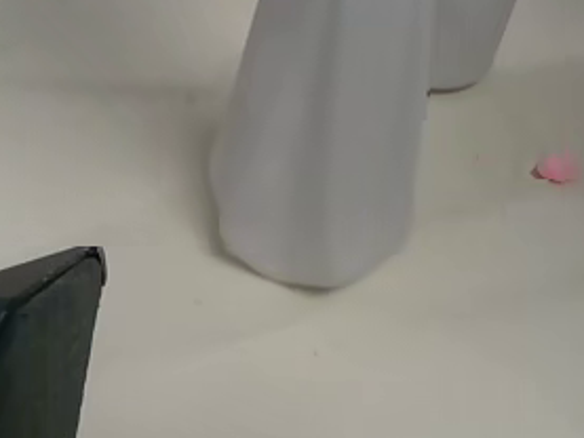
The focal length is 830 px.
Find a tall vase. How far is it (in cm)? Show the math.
Location: (317, 150)
Edges: (241, 63), (427, 87)
Span in the image = sqrt((427 - 241)**2 + (87 - 63)**2) = 188 px
True span ~ 5.9 cm
Distance from the camera = focal length * true span / span in the image = 830 * 5.9 / 188 = 26.0 cm
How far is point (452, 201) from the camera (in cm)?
34.2
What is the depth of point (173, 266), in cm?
30.1
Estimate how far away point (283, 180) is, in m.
0.269
